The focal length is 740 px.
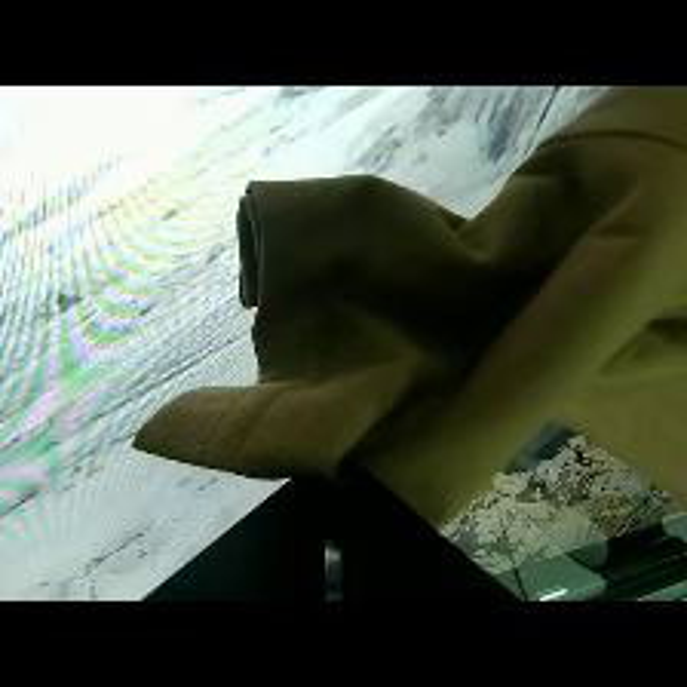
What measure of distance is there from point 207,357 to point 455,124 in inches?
4.58

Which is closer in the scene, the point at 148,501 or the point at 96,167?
the point at 96,167

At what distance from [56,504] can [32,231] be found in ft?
0.38

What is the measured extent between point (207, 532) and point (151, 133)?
185 mm

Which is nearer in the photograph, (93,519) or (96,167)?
(96,167)

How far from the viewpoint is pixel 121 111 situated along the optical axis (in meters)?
0.20

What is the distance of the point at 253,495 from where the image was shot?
32.2 cm

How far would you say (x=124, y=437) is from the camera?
0.27m

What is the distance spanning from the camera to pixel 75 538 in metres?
0.29

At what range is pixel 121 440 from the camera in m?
0.27

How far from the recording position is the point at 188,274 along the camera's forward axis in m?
0.24

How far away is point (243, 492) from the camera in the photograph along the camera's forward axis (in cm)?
31.8

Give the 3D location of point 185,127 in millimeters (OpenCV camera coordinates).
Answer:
(-38, -64, 205)

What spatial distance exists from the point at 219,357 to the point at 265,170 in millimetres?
72

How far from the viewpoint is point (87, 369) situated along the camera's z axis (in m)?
0.24

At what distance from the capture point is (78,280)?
0.724 feet

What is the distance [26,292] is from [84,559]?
132mm

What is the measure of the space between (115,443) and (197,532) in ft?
0.24

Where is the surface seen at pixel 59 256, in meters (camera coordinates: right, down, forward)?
(-0.075, -0.029, 0.213)

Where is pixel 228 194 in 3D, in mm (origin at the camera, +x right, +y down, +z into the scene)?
(-28, -49, 225)
